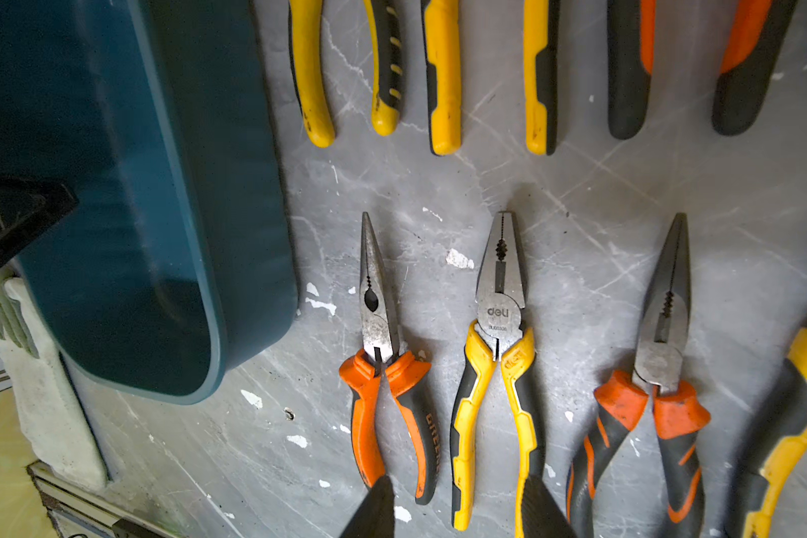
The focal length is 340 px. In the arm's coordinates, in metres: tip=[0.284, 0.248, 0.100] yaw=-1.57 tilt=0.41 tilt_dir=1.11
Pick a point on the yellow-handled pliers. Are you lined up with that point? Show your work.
Yellow-handled pliers: pixel (499, 338)
Where the gripper would land: (511, 370)
Error right in the image ~ -0.007 m
Error up in the image ~ 0.014 m
Image right, in the arm's axes = (cos(yaw), sin(yaw)) = (cos(-1.57), sin(-1.57)) = (0.001, -1.000)
Image up, in the arm's axes = (-sin(yaw), cos(yaw)) = (1.000, 0.001)
Move = error right * image right + error up * image up = -0.007 * (0.001, -1.000) + 0.014 * (1.000, 0.001) = (0.014, 0.007) m
New position = tip + move = (0.284, 0.248) + (0.014, 0.007) = (0.298, 0.255) m
Length of the move = sqrt(0.014**2 + 0.007**2) = 0.016 m
Lined up (within 0.02 m)? 0.016 < 0.02, so yes
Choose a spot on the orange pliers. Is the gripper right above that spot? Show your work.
Orange pliers: pixel (375, 361)
Where the gripper would land: (511, 370)
Error right in the image ~ -0.077 m
Error up in the image ~ -0.010 m, after correcting for the viewing angle (in raw pixels, the point is above the landing spot)
Image right, in the arm's axes = (cos(yaw), sin(yaw)) = (cos(-1.57), sin(-1.57)) = (0.001, -1.000)
Image up, in the arm's axes = (-sin(yaw), cos(yaw)) = (1.000, 0.001)
Move = error right * image right + error up * image up = -0.077 * (0.001, -1.000) + (-0.010) * (1.000, 0.001) = (-0.010, 0.077) m
New position = tip + move = (0.284, 0.248) + (-0.010, 0.077) = (0.274, 0.325) m
Length of the move = sqrt((-0.010)**2 + 0.077**2) = 0.078 m
Lined up (within 0.02 m)? 0.078 >= 0.02, so no
